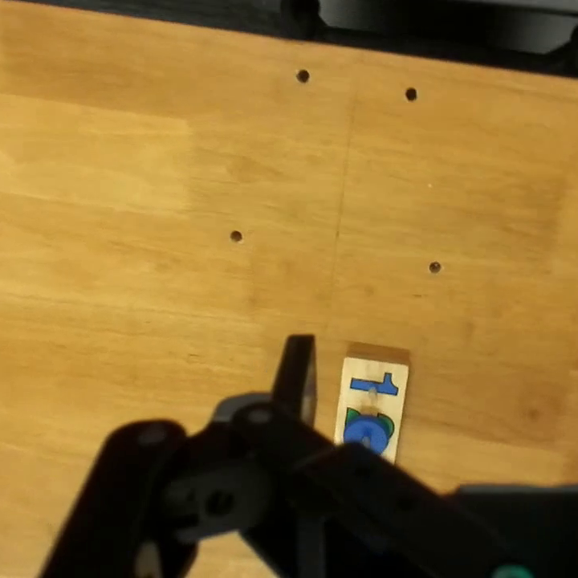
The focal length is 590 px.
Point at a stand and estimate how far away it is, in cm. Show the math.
Position in the image: (348, 385)
Endpoints: (338, 397), (403, 407)
Size in the image = √((403 − 338)² + (407 − 397)²) = 66 px
True size ≈ 5.2 cm
Depth = focal length × true size / size in the image = 590 × 5.2 / 66 = 46.5 cm
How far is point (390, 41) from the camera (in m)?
0.440
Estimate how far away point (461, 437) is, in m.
0.490
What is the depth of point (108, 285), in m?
0.481
